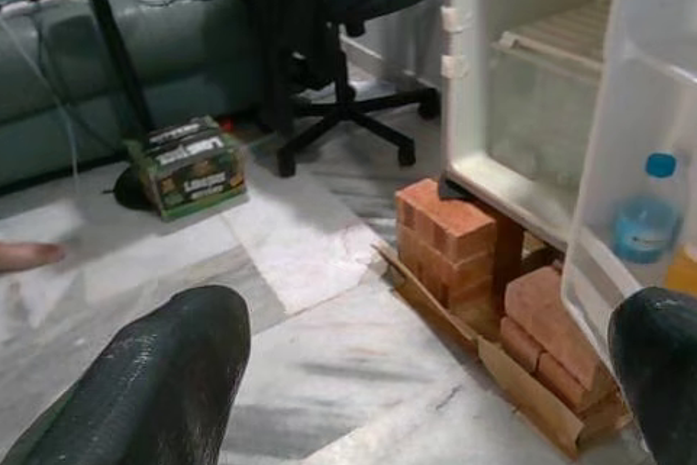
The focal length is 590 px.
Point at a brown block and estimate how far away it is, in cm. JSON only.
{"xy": [516, 342], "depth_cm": 94.3}
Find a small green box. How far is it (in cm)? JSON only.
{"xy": [189, 165], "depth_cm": 139.8}
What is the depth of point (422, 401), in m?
0.996
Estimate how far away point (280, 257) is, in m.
1.319
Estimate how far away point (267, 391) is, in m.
1.035
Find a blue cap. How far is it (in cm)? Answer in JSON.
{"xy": [661, 164], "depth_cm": 59.9}
